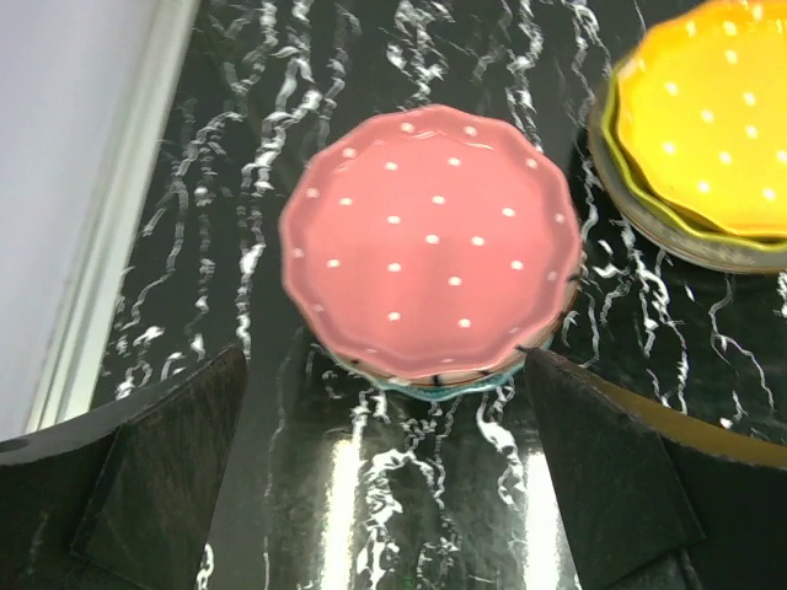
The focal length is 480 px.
Q: Teleop here, how wide is the pink dotted plate at x=431, y=228 so I can set the jaws?
A: Close to 19 centimeters.
Q: The green plate at x=708, y=248 and the pink dotted plate at x=431, y=228: distance?
A: ~19 centimeters
